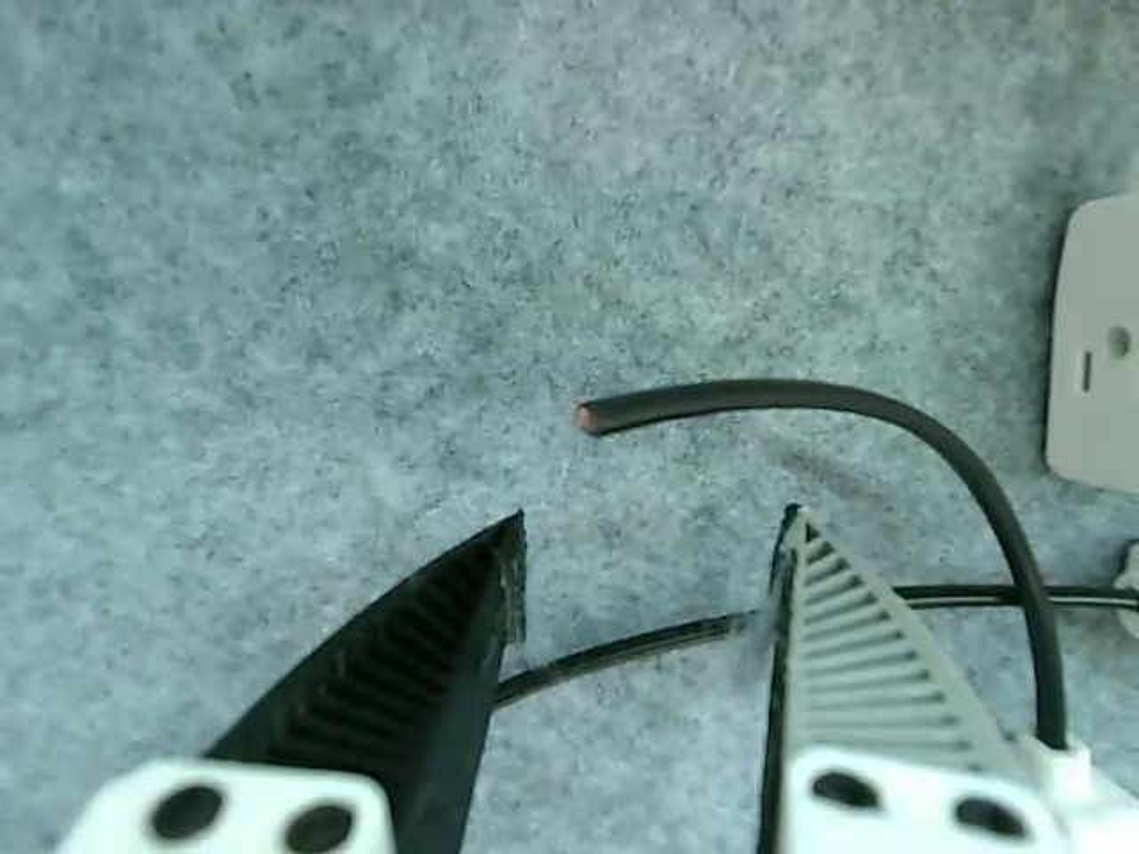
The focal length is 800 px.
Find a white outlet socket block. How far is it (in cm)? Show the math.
Position in the image: (1093, 395)
Edge pixels: (1092, 201), (1092, 484)
Apparent size = 484 - 201 = 283 px
Real size: about 4.8 cm
Depth = focal length * real size / apparent size = 800 * 4.8 / 283 = 13.6 cm
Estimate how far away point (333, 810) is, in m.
0.07
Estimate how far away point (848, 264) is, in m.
0.14
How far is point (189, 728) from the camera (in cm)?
13.6
